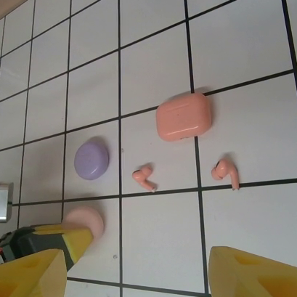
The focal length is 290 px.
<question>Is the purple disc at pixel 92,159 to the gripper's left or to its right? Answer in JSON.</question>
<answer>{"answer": "left"}</answer>
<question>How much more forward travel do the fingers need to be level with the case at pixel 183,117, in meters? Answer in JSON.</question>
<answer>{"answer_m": 0.212}</answer>
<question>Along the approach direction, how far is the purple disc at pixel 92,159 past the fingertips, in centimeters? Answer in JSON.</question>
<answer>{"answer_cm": 24.9}</answer>
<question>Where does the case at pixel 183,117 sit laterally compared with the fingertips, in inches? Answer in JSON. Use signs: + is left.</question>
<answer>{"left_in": -2.0}</answer>
